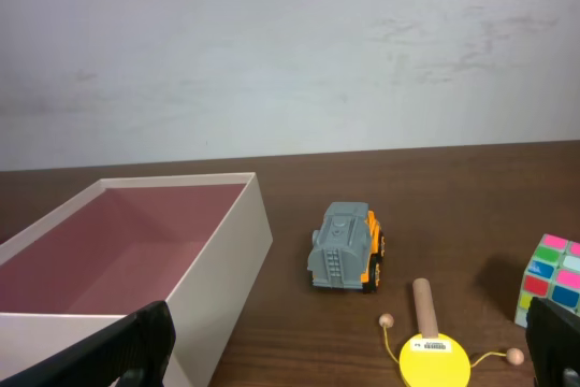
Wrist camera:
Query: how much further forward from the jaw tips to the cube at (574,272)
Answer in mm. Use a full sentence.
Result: For the fingertips to be even with the cube at (574,272), the arm must advance 135 mm.
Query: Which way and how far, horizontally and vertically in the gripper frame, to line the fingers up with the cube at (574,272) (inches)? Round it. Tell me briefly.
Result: You'd move 7 in to the right and 3 in down.
